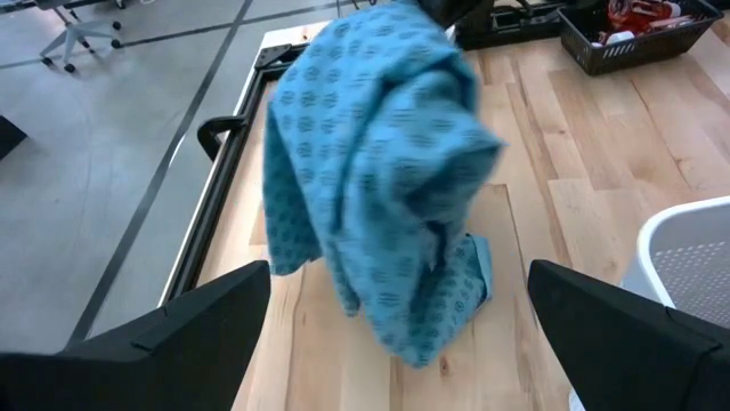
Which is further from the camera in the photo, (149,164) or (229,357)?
(149,164)

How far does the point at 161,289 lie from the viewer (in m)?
1.45

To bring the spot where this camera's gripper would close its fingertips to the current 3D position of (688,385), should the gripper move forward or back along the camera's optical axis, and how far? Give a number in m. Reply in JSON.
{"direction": "back", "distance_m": 0.050}

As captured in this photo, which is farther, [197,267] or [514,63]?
[514,63]

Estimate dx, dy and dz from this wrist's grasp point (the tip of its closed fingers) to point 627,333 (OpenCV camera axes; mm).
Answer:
(40, 5, -39)

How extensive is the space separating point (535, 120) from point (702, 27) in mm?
212

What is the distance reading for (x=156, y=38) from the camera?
2.89m

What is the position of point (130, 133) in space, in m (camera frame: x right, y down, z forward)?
(-1.398, -0.448, 2.155)

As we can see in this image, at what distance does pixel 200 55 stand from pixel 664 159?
2.83 m

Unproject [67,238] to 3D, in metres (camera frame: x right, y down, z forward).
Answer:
(-1.422, 0.137, 1.729)

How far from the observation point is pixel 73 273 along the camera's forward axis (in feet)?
5.21

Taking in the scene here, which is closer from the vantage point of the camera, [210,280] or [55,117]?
[210,280]

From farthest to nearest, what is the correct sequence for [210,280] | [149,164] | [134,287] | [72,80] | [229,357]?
1. [72,80]
2. [149,164]
3. [134,287]
4. [210,280]
5. [229,357]

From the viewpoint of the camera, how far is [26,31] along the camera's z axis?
3.41 meters

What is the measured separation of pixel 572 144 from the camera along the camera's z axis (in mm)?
428

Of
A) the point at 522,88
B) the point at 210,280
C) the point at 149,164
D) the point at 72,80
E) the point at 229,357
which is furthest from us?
the point at 72,80

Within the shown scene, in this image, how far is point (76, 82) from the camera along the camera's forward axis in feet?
8.86

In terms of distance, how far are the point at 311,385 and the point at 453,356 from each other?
0.13 m

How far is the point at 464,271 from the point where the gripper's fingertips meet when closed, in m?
0.23

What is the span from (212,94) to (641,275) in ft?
8.06

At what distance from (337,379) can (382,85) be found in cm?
25.5

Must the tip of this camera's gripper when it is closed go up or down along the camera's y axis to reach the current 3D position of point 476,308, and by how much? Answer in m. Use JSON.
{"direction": "down", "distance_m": 0.070}

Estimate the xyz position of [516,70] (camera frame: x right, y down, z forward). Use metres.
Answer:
(0.212, -0.199, 0.526)

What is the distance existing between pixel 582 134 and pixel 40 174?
2.70 m

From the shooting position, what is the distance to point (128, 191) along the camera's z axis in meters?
1.84

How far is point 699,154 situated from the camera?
0.38 meters

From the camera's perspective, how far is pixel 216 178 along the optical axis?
492 millimetres
